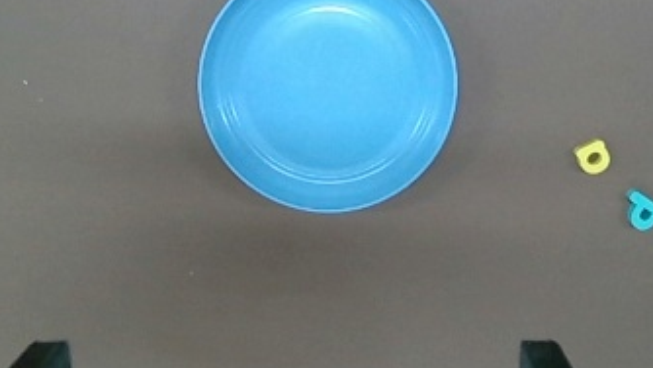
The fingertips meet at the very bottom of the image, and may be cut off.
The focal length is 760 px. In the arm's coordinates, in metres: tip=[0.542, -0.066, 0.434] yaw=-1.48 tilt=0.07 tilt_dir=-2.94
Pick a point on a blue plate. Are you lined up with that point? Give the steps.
Blue plate: pixel (329, 67)
Where the gripper would land: (329, 62)
Offset right in the image ≈ 0.000 m
Offset up in the image ≈ -0.003 m
Image right, in the arm's axes = (cos(yaw), sin(yaw)) = (cos(-1.48), sin(-1.48)) = (0.091, -0.996)
Image up, in the arm's axes = (-sin(yaw), cos(yaw)) = (0.996, 0.091)
Move = offset right × image right + offset up × image up = 0.000 × (0.091, -0.996) + (-0.003) × (0.996, 0.091) = (-0.003, 0.000) m
New position = tip + move = (0.542, -0.066) + (-0.003, 0.000) = (0.539, -0.066) m
Length of the move = √((-0.003)² + 0.000²) = 0.003 m
Lined up (within 0.02 m)? 0.003 < 0.02, so yes
